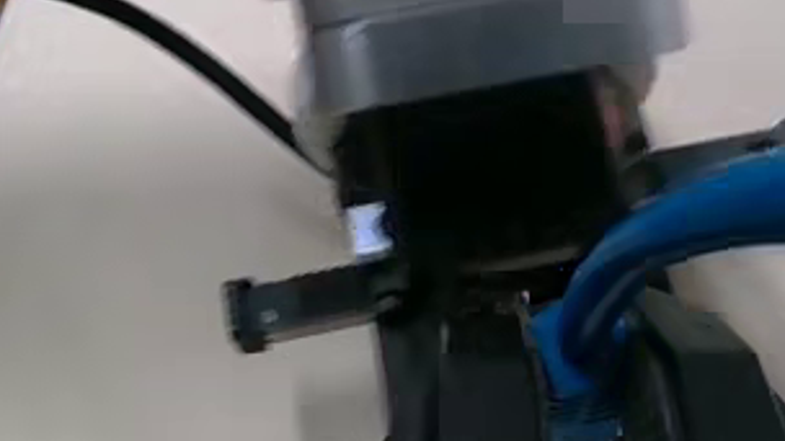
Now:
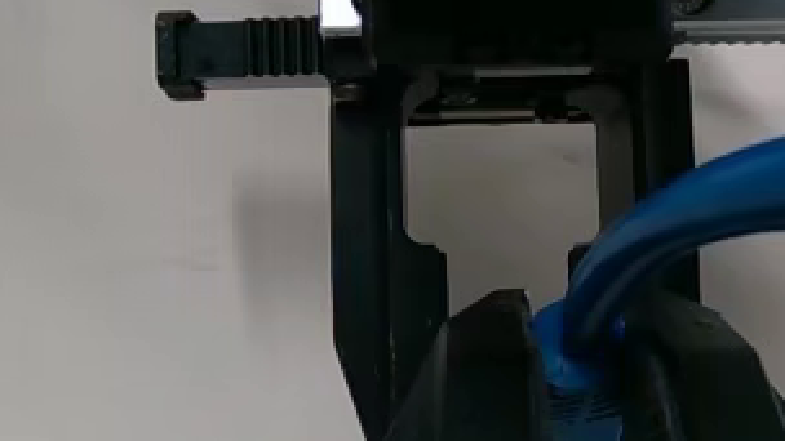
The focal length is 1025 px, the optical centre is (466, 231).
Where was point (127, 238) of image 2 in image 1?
out of view
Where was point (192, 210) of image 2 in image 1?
[296, 415]
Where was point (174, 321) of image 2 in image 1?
out of view
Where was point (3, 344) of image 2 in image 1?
out of view
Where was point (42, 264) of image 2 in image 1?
out of view
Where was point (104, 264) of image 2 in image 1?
out of view
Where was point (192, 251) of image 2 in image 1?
out of view
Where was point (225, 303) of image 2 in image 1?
out of view
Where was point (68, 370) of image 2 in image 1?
out of view
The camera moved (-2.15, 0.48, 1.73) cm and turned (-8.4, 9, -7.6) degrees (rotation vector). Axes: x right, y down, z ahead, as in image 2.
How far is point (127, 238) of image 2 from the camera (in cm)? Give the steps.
In image 1: out of view, so can't triangulate
Depth: about 20.2 cm
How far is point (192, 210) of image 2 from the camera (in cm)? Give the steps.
In image 1: (296, 415)
Lens distortion: small
Without the rotation = (296, 415) rotated by (8.4, -9, 7.6) degrees = (115, 232)
Parallax in x = 115 - 192 = -77 px
Pixels from centre = 115 - 466 = -351 px
Depth = (focal length * move right - pixels from centre * move ahead) / parallax = (1025 * (-2.15) - (-351) * 1.73) / (-77) = (-2203.75 - (-607.23)) / (-77) = -1596.52 / (-77) = 20.7 cm
